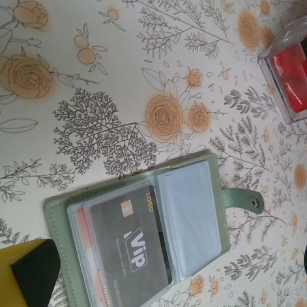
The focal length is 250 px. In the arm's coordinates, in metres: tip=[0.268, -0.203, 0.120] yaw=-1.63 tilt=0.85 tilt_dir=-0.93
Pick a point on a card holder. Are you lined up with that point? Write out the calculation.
Card holder: at (64, 216)
Spot straight below the gripper: (87, 217)
Gap right in the picture ≈ -0.011 m
Gap up in the picture ≈ 0.000 m
Picture right, in the arm's axes = (cos(yaw), sin(yaw)) = (cos(-1.63), sin(-1.63)) = (-0.059, -0.998)
Picture up, in the arm's axes = (-sin(yaw), cos(yaw)) = (0.998, -0.059)
Move = gap right * picture right + gap up * picture up = -0.011 * (-0.059, -0.998) + 0.000 * (0.998, -0.059) = (0.001, 0.011) m
Target = tip + move = (0.268, -0.203) + (0.001, 0.011) = (0.269, -0.192) m
Distance to move = sqrt(0.001^2 + 0.011^2) = 0.011 m
Lined up (within 0.02 m)? 0.011 < 0.02, so yes
